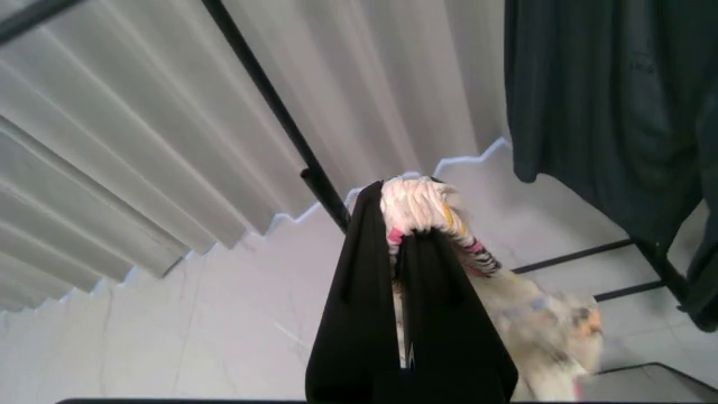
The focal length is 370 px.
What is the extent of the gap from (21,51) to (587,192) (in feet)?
4.95

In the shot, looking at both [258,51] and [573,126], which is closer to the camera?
[573,126]

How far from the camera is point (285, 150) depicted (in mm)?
1373

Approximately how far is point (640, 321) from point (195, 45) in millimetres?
1451

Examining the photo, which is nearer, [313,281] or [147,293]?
[313,281]

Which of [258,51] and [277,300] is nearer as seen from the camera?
[258,51]

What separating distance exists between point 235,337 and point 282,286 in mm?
255

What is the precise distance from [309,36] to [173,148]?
64.3cm

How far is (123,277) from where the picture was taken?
5.990ft

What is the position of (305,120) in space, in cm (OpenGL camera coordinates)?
(-18.2, 30.4, -130.2)

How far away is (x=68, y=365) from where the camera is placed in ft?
5.31

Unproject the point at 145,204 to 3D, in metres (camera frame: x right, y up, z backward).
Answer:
(-0.864, 0.003, -1.475)

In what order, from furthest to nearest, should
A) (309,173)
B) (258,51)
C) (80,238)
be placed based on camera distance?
(80,238) → (258,51) → (309,173)

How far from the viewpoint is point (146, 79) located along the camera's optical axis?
113.0cm

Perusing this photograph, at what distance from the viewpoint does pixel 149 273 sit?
1.71 meters

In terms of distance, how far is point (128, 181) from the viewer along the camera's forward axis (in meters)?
1.38

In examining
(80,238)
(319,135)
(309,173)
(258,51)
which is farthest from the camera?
(80,238)

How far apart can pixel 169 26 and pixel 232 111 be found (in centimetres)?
31.2

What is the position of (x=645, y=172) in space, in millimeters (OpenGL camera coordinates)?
(496, 58, -615)

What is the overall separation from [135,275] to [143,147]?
842 mm

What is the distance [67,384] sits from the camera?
1548 millimetres

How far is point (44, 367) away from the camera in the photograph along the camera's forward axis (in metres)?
1.66

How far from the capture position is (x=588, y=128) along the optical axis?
0.66 m
